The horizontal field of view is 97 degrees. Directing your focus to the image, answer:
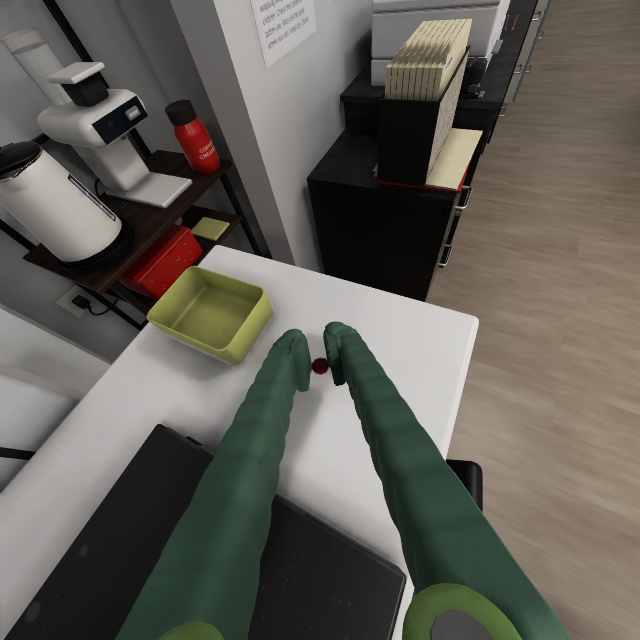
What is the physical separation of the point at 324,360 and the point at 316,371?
1.1 centimetres

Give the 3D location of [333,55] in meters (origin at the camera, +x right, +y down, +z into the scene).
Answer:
(0.045, -0.872, 0.933)

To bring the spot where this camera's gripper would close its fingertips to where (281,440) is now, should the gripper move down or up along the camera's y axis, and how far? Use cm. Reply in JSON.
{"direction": "down", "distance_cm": 3.1}

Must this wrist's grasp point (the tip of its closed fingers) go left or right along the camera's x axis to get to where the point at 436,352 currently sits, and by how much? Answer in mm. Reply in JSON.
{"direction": "right", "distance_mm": 115}

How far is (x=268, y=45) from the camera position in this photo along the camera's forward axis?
679 mm

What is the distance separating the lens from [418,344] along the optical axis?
0.280m

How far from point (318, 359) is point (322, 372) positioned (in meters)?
0.012

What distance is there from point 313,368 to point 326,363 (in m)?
0.012

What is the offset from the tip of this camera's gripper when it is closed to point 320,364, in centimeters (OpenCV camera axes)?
(0.2, 1.2, 0.4)

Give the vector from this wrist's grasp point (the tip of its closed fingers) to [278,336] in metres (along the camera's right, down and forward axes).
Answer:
(-0.043, -0.008, 0.076)

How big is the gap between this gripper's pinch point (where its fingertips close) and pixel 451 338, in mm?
140

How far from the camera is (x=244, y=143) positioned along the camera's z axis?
76.7 centimetres

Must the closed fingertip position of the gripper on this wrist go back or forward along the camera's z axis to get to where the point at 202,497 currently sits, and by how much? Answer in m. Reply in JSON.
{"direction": "back", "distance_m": 0.147}

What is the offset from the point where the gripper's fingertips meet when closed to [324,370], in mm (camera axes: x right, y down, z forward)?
(6, 16, 2)

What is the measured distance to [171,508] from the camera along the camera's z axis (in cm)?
21.4

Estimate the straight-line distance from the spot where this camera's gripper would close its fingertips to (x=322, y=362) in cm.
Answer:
1.2

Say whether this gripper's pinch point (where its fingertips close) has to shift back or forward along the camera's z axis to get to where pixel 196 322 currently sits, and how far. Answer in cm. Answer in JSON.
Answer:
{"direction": "forward", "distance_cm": 10.0}

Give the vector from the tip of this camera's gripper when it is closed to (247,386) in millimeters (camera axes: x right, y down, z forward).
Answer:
(-70, 41, 50)

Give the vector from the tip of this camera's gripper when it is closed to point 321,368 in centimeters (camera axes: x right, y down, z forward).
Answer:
(0.3, 1.5, 0.2)

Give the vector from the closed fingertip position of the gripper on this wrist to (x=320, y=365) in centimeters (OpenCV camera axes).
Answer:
(0.2, 1.2, 0.4)
